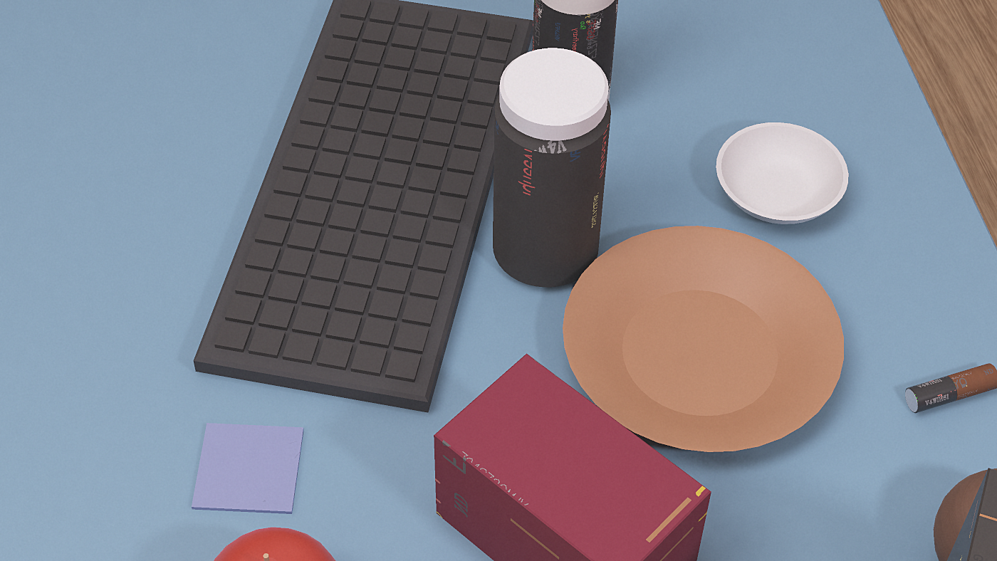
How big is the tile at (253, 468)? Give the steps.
Physical size ≈ 5.2 cm
Endpoints: (198, 466), (298, 470)
Size in pixels = √((298 − 198)² + (470 − 466)²) = 100 px
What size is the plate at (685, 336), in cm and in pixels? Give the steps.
Physical size ≈ 15.2 cm
Endpoints: (563, 323), (843, 354)
Size in pixels = √((843 − 563)² + (354 − 323)²) = 282 px
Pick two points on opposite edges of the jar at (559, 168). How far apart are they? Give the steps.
Physical size ≈ 5.9 cm
Endpoints: (493, 162), (604, 172)
Size in pixels = √((604 − 493)² + (172 − 162)²) = 111 px
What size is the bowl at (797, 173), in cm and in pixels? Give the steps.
Physical size ≈ 7.6 cm
Endpoints: (717, 173), (847, 173)
Size in pixels = 847 − 717 = 130 px
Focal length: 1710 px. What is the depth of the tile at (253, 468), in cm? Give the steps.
Depth = focal length × physical size ÷ size in pixels = 1710 × 5.2 ÷ 100 = 88.9 cm
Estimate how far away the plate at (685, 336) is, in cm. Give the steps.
Depth = focal length × physical size ÷ size in pixels = 1710 × 15.2 ÷ 282 = 92.2 cm
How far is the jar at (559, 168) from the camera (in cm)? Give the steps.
Depth = focal length × physical size ÷ size in pixels = 1710 × 5.9 ÷ 111 = 90.9 cm
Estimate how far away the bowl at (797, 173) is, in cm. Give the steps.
Depth = focal length × physical size ÷ size in pixels = 1710 × 7.6 ÷ 130 = 100.0 cm
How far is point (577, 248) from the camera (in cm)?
94.4
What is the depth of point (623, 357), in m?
0.94
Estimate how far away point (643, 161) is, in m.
1.03
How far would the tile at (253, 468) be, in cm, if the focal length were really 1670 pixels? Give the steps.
Depth = focal length × physical size ÷ size in pixels = 1670 × 5.2 ÷ 100 = 86.8 cm
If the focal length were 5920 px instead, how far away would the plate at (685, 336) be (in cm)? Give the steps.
Depth = focal length × physical size ÷ size in pixels = 5920 × 15.2 ÷ 282 = 319.1 cm
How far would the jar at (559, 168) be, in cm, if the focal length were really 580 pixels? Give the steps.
Depth = focal length × physical size ÷ size in pixels = 580 × 5.9 ÷ 111 = 30.8 cm
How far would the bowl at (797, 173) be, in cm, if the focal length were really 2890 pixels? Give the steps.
Depth = focal length × physical size ÷ size in pixels = 2890 × 7.6 ÷ 130 = 169.0 cm
